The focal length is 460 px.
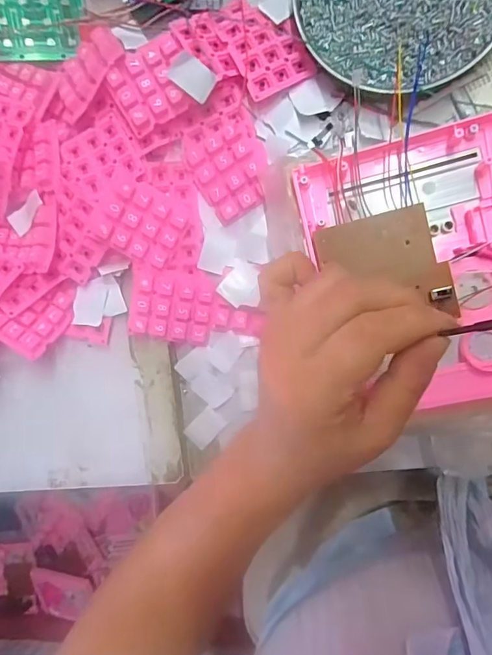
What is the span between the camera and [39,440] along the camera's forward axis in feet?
1.18

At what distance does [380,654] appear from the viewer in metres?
0.21

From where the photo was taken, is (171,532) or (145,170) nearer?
(171,532)

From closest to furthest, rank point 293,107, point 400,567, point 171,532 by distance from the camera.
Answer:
point 400,567, point 171,532, point 293,107

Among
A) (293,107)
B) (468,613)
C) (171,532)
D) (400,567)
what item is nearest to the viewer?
(468,613)

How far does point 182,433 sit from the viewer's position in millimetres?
342

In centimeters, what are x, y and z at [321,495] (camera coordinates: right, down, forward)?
(6.6, 14.8, 40.2)

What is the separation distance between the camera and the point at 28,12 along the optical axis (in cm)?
32.8

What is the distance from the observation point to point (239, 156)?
1.046ft

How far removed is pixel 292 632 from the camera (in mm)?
243

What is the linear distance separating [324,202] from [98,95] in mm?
181

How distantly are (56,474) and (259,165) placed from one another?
0.28 meters

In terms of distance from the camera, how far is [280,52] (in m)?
0.31

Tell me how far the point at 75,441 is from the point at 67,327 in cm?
9.0

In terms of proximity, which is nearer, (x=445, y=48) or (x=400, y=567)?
(x=400, y=567)

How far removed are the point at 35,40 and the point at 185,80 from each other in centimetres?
12.0

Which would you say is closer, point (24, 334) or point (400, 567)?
point (400, 567)

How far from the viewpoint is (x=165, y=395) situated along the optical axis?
33.9 cm

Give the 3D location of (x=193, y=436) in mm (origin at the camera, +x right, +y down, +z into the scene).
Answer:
(-40, 82, 346)

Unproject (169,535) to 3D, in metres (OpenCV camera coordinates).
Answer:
(-0.048, 0.131, 0.287)

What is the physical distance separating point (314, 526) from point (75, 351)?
0.25m

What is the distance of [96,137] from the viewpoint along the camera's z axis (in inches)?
12.71

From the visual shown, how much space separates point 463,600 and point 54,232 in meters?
0.32
